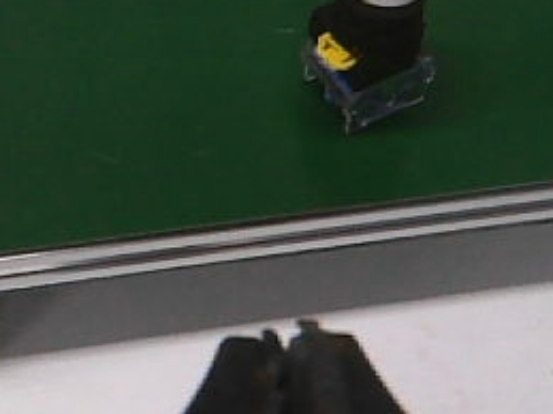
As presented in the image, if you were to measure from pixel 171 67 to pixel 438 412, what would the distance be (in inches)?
6.08

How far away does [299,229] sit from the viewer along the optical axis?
1.101 feet

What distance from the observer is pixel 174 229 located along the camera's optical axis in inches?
12.99

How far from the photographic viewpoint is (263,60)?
0.368 meters

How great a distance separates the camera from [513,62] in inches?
14.66

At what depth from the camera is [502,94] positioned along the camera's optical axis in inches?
14.34

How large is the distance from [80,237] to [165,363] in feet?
0.241

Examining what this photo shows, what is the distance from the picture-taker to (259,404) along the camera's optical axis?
0.102 m

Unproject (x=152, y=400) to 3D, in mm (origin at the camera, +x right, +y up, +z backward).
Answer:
(-43, -68, -372)

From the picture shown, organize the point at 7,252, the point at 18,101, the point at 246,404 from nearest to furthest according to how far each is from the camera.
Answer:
the point at 246,404 < the point at 7,252 < the point at 18,101

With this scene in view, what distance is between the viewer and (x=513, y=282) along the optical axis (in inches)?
15.89

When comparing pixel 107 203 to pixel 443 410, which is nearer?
pixel 107 203

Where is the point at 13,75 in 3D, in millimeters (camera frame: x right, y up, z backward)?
(-90, 45, -360)

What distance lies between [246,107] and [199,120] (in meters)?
0.017

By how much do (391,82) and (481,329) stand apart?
0.356ft

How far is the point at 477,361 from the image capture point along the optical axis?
38.6 cm

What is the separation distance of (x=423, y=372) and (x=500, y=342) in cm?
3.2

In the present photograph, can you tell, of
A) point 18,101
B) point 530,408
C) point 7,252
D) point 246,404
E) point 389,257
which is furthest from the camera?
point 389,257

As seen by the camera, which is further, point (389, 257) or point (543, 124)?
point (389, 257)

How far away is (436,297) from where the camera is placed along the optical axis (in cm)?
39.9

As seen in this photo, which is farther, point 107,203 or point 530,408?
point 530,408

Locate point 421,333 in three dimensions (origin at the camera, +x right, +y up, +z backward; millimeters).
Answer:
(54, -47, -391)

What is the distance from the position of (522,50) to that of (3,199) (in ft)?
0.618
